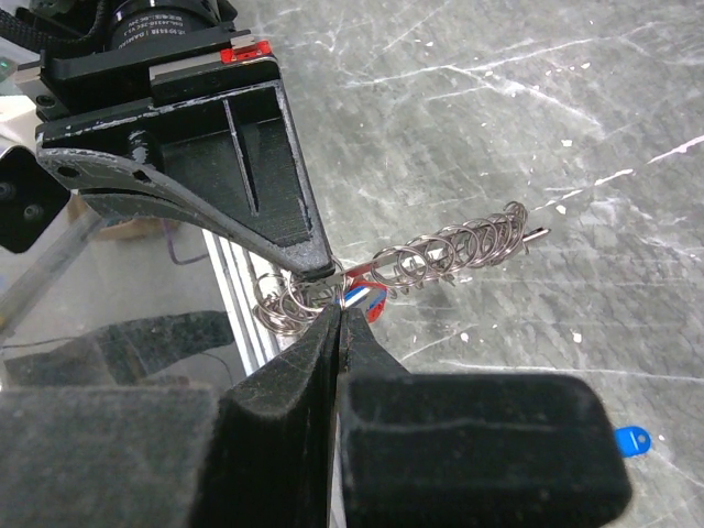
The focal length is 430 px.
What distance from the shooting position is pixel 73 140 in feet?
0.549

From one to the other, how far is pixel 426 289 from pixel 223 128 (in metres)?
0.272

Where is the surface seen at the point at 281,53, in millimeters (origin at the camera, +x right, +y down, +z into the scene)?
(-88, -231, 480)

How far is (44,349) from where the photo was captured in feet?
1.890

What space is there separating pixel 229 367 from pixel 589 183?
406 millimetres

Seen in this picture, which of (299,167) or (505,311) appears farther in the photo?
(505,311)

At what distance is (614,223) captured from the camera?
36.5 cm

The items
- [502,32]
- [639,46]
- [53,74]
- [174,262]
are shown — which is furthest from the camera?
[174,262]

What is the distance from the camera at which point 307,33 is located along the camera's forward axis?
1.543 feet

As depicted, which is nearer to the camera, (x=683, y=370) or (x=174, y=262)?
(x=683, y=370)

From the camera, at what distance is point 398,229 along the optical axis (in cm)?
42.5

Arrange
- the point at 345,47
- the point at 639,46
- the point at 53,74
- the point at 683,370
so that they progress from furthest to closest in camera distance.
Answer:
the point at 345,47
the point at 639,46
the point at 683,370
the point at 53,74

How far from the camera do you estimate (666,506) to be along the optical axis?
0.342 meters

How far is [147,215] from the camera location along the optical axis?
0.202 metres

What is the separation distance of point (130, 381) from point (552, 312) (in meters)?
0.484

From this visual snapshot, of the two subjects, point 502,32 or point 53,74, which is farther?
point 502,32

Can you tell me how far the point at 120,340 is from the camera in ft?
1.750

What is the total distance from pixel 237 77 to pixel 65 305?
1.774 feet

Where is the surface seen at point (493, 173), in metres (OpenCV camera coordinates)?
(0.123, -0.081, 0.399)

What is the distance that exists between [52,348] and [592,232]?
659 millimetres

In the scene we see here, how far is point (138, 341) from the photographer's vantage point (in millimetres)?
524

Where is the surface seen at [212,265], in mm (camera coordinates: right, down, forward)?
(-168, 5, 494)

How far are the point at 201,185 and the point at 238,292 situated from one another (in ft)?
1.044
